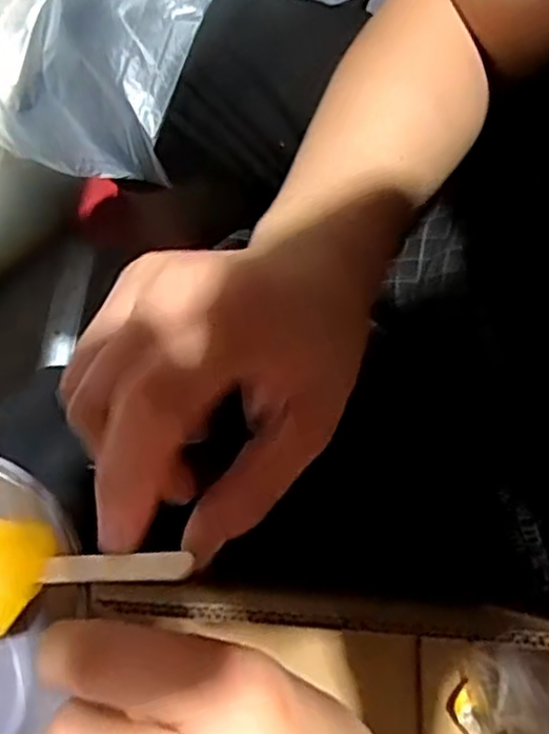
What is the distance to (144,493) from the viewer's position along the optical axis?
0.665ft

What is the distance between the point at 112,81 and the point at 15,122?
0.273 feet

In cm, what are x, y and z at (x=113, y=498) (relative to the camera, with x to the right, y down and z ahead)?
(-4.5, 3.4, 20.3)

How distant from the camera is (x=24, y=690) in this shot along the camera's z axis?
0.297 metres

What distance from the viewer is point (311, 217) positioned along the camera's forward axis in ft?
0.972

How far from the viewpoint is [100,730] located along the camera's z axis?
0.218 m

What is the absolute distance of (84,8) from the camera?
479 millimetres

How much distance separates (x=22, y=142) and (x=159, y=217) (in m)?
0.440

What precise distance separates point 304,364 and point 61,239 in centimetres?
74.5

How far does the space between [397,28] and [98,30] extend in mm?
234

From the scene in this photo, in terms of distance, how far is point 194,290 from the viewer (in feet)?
0.728

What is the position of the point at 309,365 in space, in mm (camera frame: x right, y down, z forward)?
(11, -2, 244)

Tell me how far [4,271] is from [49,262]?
60 millimetres

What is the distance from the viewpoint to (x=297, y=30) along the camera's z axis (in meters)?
0.559

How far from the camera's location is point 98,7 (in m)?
0.476

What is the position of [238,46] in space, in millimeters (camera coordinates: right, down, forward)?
(-28, -253, 526)

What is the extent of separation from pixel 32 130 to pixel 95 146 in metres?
0.051

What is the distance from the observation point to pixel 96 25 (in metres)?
0.478
